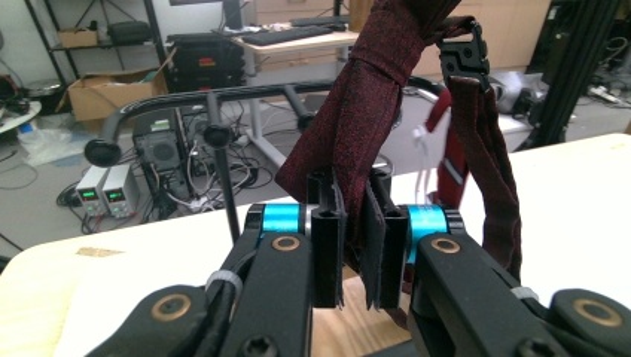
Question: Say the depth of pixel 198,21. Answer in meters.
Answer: 2.555 m

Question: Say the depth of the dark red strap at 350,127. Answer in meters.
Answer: 0.093 m

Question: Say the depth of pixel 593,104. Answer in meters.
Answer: 2.528 m

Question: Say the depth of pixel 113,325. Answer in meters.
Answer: 0.275 m

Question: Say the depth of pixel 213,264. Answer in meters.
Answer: 0.331 m

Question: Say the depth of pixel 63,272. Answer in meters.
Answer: 0.343 m

